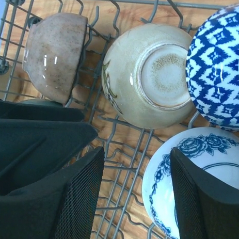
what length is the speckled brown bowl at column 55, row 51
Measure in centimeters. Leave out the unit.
10.7

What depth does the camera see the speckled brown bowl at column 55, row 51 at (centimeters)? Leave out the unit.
26.5

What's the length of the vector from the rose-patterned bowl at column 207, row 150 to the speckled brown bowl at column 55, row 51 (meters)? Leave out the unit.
0.209

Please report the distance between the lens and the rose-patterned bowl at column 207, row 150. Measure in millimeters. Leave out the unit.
178

